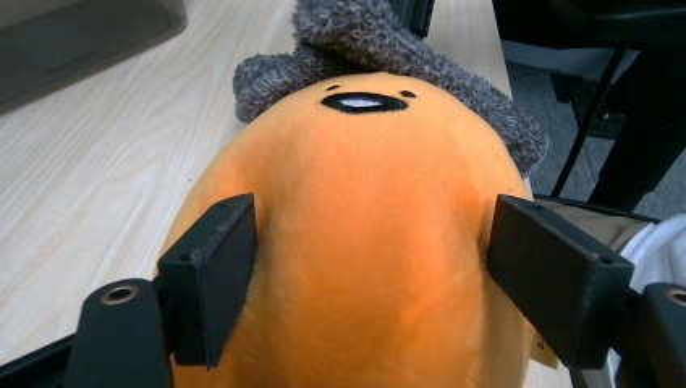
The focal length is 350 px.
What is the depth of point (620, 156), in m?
0.41
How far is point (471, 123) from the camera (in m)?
0.10
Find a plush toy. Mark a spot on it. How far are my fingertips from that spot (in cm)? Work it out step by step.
Where the fingertips would meet: pixel (372, 217), depth: about 11.4 cm
Plush toy: pixel (384, 144), depth: about 8.3 cm
Forward = object depth - fingertip depth = 8.3 - 11.4 = -3.1 cm
Right of the fingertips: about 0.0 cm
Down from the fingertips: about -1.9 cm
Total distance = sqrt(forward^2 + right^2 + down^2) = sqrt((-3.1)^2 + 0.0^2 + (-1.9)^2) = 3.6 cm
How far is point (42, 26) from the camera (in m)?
0.23
